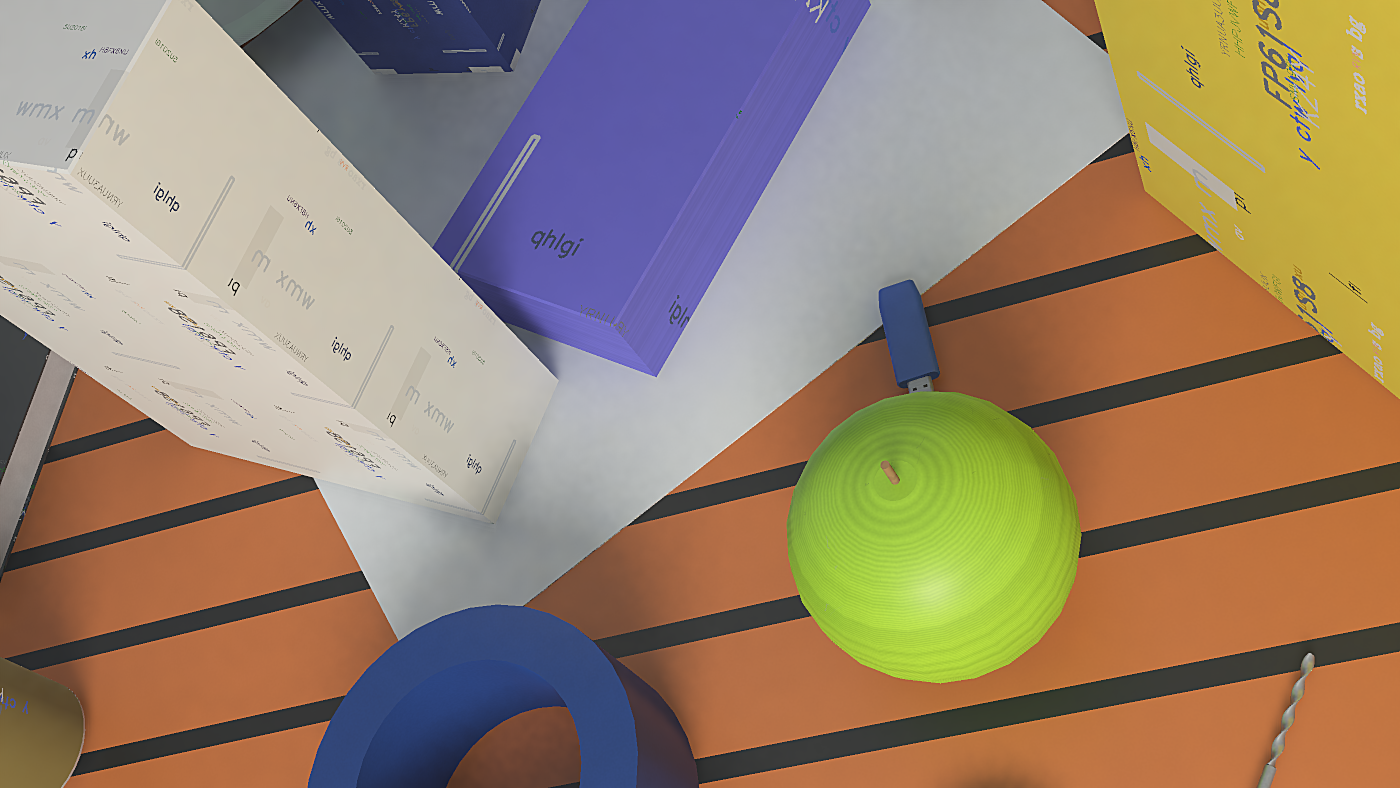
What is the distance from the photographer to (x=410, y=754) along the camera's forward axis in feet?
1.69

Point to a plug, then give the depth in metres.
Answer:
(908, 337), 0.541 metres

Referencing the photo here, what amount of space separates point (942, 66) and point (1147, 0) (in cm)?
17.1

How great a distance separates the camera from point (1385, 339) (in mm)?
452

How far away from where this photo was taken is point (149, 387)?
1.907ft

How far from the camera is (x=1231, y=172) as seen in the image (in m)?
0.46

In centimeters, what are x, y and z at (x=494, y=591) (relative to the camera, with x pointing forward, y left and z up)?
(56.3, 7.2, -6.9)

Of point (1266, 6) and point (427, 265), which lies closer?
point (1266, 6)

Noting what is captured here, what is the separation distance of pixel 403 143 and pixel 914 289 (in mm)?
252

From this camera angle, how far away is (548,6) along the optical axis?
2.273 ft

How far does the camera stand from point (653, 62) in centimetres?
60.0

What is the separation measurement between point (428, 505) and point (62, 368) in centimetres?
21.1

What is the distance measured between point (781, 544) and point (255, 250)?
7.56 inches

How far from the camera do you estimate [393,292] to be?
508mm

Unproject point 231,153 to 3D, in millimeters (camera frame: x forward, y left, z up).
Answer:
(441, 128, 66)

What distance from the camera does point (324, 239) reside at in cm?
47.7

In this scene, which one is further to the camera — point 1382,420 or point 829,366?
point 829,366

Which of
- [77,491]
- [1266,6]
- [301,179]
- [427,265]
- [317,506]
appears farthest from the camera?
[77,491]
